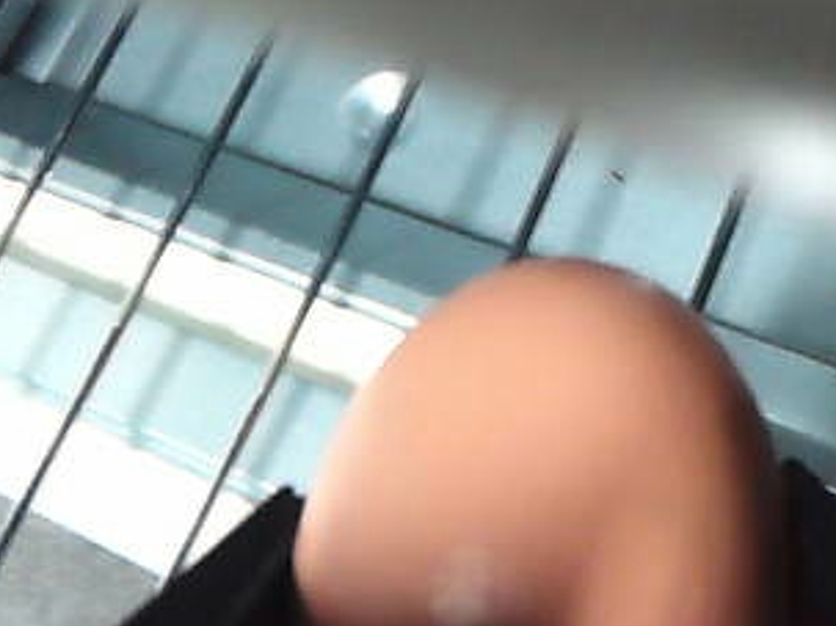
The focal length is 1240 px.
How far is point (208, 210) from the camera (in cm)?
21.6
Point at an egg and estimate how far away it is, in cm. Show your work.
Location: (536, 544)
Edges: (296, 566), (773, 566)
Apparent span = 773 − 296 = 477 px
Physical span ≈ 3.6 cm
Depth = focal length × physical span ÷ apparent span = 1240 × 3.6 ÷ 477 = 9.4 cm
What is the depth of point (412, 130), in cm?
21.7
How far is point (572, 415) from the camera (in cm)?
9.2
